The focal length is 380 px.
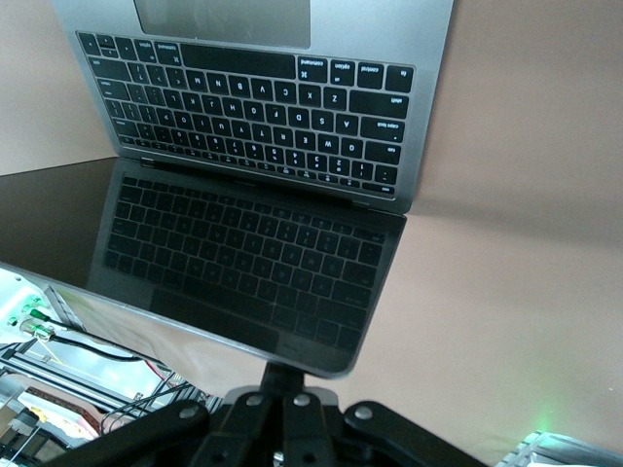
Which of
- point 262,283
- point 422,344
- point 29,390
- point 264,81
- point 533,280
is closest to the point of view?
point 262,283

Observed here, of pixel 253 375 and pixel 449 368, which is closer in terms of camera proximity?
pixel 449 368

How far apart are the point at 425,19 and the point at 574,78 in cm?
9.3

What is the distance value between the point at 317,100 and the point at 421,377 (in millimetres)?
370

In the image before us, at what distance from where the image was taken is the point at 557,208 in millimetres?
272

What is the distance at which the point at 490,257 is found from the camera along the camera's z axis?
0.320 meters

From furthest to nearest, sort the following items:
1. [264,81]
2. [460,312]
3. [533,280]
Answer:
[460,312] > [533,280] > [264,81]

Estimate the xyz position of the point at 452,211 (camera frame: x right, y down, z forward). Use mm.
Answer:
(112, -19, 304)

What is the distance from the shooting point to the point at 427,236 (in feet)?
1.077

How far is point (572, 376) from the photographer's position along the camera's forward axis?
0.381 metres

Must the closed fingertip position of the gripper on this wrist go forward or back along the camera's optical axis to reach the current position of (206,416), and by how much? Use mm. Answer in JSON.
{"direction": "back", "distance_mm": 52}

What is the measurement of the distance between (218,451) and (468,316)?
0.339 metres

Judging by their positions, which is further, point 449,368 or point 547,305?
point 449,368

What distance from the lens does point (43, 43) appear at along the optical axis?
1.085ft

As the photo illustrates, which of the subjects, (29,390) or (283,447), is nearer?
(283,447)

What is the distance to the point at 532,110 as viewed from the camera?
23.6 centimetres

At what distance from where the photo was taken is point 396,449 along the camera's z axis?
0.094 m

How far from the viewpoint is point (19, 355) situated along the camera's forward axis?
145.6 centimetres

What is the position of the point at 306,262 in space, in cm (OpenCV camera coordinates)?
(-0.5, 1.7, 24.4)

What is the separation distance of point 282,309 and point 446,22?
187mm

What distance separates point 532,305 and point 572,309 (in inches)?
1.20

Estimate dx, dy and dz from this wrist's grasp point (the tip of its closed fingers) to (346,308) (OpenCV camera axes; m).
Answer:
(0.028, -0.019, 0.042)

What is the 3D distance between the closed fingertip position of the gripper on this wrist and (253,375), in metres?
0.512

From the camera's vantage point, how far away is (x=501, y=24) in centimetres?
21.3

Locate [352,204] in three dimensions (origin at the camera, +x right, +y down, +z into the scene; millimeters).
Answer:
(33, -26, 324)

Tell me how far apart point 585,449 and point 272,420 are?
1.718 feet

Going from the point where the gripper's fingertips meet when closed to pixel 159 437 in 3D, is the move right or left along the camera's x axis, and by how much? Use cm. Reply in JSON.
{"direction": "left", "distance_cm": 3.0}
